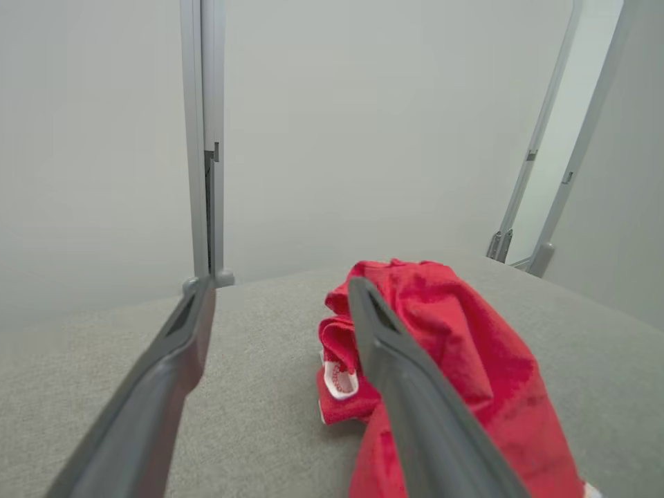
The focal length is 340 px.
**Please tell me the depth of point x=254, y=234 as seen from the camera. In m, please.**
Roughly 0.74 metres.

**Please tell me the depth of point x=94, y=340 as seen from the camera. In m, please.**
Roughly 0.28 metres.

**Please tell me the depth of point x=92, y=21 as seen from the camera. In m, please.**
Roughly 0.44 metres.

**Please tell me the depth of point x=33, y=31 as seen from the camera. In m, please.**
Roughly 0.40 metres.

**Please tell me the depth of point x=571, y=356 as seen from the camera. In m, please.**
Roughly 0.36 metres.

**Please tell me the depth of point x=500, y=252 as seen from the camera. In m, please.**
Roughly 1.30 metres.

